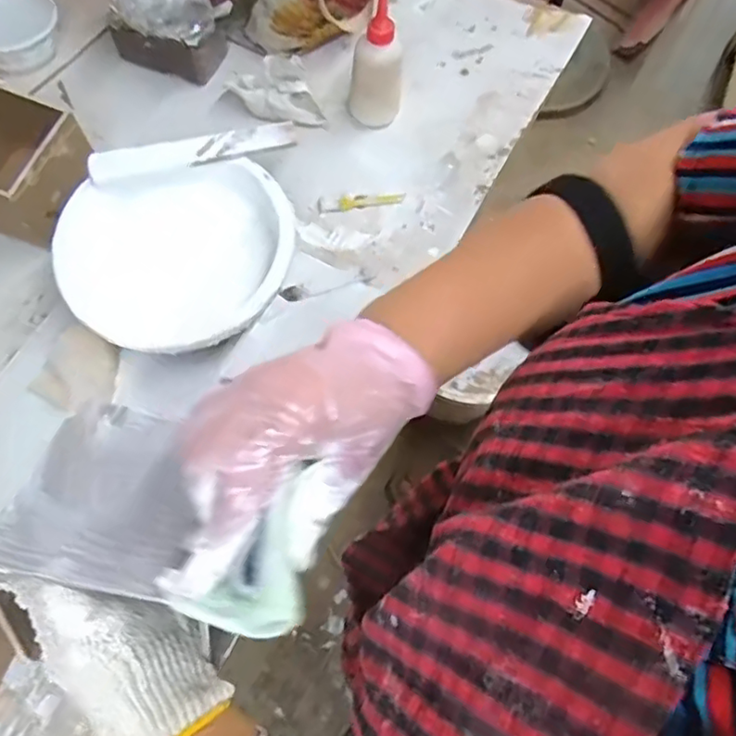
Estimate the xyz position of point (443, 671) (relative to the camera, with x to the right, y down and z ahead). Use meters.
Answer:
(0.027, 0.108, 0.210)

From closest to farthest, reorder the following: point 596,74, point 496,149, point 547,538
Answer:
point 547,538 < point 496,149 < point 596,74

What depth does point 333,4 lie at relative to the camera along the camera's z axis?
722 millimetres

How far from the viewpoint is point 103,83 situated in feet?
2.422

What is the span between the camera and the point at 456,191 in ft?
2.237

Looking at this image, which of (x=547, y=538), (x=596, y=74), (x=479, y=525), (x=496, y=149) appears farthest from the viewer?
(x=596, y=74)

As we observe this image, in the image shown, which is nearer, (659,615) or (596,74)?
(659,615)

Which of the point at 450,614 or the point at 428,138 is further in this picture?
the point at 428,138

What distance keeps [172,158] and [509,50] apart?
1.550ft

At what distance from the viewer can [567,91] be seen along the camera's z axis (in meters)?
1.558

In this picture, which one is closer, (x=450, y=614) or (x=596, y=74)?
(x=450, y=614)

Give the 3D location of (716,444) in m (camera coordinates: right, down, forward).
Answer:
(0.099, 0.022, 0.168)

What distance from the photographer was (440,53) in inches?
30.57

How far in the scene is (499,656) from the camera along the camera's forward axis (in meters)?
0.194

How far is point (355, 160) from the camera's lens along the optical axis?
701mm

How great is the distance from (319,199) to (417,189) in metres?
0.115

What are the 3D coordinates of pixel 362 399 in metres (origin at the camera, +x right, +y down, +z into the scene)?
(-0.002, 0.014, 0.263)

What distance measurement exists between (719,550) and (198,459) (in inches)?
7.33

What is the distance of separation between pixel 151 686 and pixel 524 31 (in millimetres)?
846

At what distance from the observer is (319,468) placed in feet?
0.866

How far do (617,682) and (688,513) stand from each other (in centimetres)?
5.0

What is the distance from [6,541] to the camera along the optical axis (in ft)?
0.900

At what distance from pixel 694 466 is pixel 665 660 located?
0.053 m
